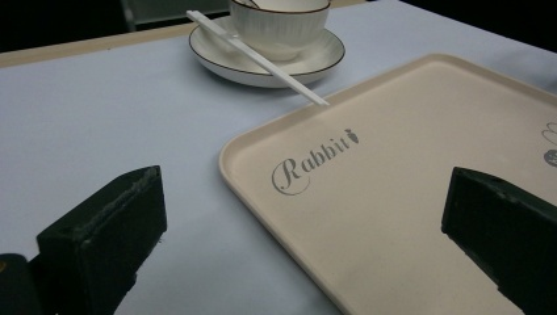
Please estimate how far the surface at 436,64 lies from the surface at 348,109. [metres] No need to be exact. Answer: ~0.19 m
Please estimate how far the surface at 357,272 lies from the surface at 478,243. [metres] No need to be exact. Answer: ~0.11 m
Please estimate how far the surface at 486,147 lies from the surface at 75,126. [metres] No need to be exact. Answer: ~0.38 m
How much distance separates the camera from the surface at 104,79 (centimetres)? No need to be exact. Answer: ~31 cm
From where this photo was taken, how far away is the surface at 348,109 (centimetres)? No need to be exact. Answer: ~30 cm
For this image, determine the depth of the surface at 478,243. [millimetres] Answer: ~76 mm
